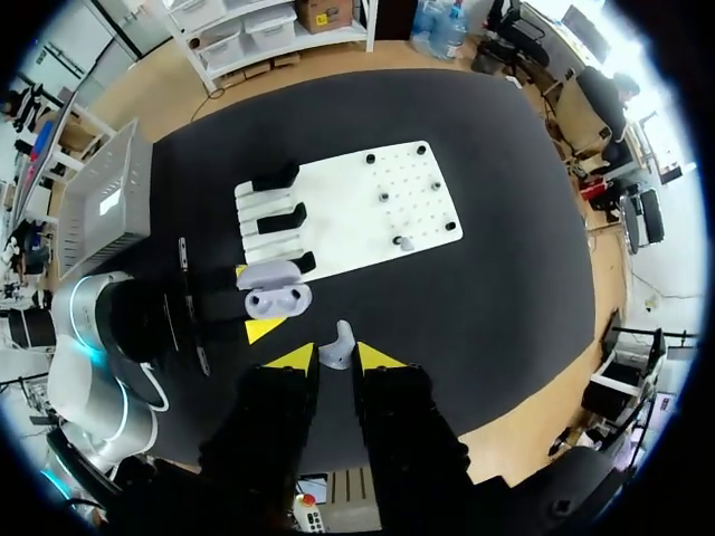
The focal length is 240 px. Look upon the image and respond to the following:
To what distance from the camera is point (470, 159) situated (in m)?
0.313

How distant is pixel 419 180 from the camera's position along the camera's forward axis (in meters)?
0.306

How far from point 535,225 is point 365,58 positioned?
1.563m

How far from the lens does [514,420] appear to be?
1.320ft

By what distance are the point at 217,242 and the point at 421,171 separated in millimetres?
310

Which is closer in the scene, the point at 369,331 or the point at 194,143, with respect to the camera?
the point at 369,331

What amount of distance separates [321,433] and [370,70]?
0.620m

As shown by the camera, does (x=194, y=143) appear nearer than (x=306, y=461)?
No

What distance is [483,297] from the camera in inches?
11.72

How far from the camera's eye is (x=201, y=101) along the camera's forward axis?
114.2 centimetres

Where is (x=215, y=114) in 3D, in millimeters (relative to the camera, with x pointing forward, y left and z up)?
(329, 239, 272)

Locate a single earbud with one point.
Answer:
(336, 345)

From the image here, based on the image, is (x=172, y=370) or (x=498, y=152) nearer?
(x=172, y=370)

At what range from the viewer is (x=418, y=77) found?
329 mm

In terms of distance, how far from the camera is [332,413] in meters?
0.286

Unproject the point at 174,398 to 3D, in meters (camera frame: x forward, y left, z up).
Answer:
(0.281, 0.295, -0.242)

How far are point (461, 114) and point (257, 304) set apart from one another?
42.8cm

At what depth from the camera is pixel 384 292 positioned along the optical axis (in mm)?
300
